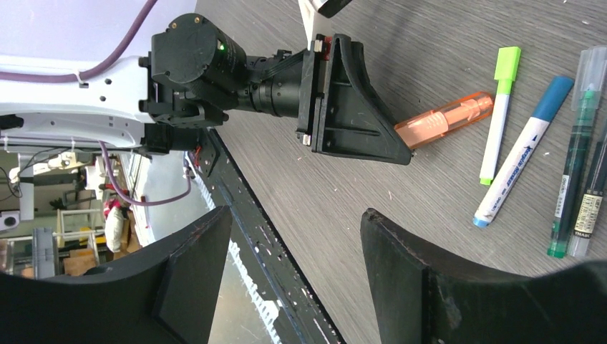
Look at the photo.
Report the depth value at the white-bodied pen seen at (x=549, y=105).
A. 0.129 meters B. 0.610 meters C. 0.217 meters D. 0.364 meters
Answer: C
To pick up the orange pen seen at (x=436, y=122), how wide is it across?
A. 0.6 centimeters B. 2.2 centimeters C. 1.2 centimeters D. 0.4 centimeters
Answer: B
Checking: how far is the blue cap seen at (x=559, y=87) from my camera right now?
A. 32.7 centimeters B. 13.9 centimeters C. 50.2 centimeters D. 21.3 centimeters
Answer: D
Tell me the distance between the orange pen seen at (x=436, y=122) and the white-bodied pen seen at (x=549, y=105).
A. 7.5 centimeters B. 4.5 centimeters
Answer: A
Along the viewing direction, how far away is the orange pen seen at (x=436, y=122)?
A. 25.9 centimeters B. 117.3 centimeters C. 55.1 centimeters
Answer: A
